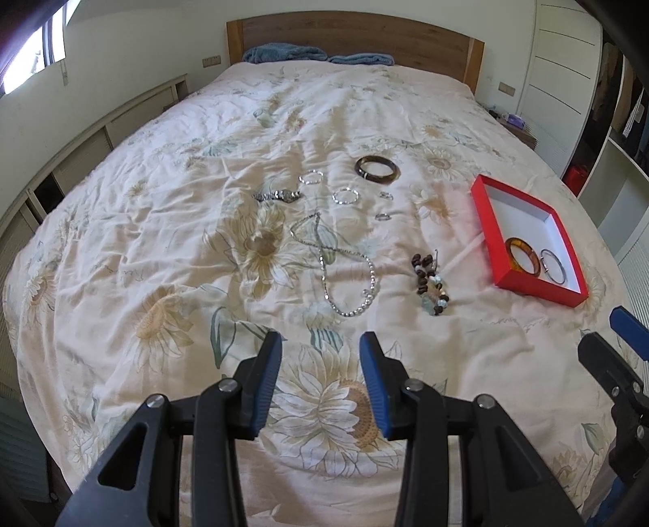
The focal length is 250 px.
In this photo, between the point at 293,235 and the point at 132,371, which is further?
the point at 293,235

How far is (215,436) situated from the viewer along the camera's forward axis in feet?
0.173

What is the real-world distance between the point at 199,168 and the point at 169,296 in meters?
0.280

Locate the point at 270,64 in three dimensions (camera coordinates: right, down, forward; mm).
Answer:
(-293, -1204, 1043)

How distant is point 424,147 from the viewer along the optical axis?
0.467 meters

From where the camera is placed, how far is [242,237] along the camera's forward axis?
0.968 ft

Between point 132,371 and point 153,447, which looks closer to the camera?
point 153,447

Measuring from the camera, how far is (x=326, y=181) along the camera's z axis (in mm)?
379

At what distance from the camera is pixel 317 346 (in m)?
0.221

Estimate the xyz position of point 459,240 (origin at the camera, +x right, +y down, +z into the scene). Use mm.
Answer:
(194, -45, 309)

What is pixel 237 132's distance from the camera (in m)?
0.473

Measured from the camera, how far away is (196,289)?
0.219m

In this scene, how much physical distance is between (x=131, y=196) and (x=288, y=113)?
453 millimetres

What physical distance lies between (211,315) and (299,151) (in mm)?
339

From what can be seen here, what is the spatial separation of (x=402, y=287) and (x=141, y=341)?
26.2 centimetres

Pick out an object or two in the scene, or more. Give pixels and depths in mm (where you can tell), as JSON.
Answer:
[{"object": "red box", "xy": [483, 203], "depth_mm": 314}, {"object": "beaded bracelet", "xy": [430, 284]}, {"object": "silver watch", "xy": [280, 196], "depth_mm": 349}, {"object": "amber bangle", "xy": [519, 242]}, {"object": "thin silver bangle", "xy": [544, 264]}, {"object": "dark bangle", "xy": [375, 176]}]

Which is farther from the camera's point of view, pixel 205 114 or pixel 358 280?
pixel 205 114

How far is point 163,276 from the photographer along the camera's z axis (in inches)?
9.53
